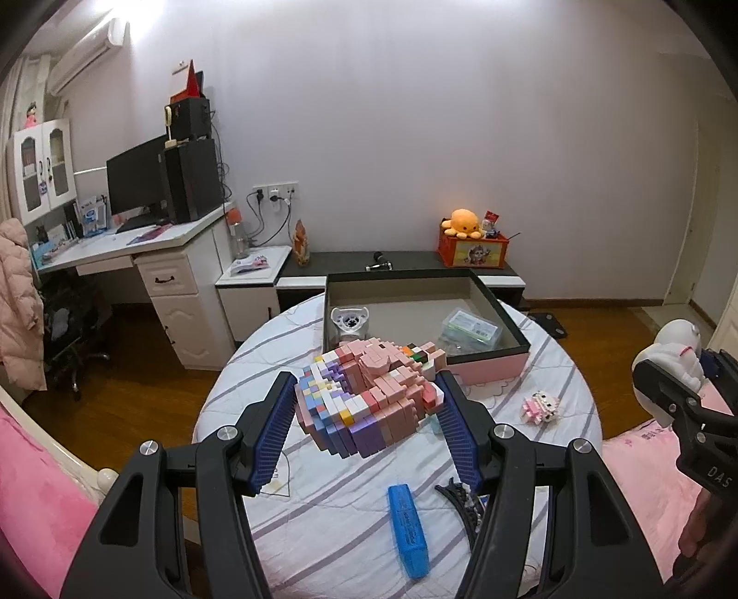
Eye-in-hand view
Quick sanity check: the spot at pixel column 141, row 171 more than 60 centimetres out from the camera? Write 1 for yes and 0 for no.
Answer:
1
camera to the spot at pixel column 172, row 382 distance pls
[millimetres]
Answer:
1213 millimetres
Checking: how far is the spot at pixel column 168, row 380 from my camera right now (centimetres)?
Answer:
121.8 centimetres
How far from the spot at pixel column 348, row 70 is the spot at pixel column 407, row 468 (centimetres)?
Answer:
147.7 centimetres
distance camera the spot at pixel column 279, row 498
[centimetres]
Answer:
23.0 centimetres
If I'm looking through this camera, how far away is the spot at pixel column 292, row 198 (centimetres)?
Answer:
135.6 centimetres
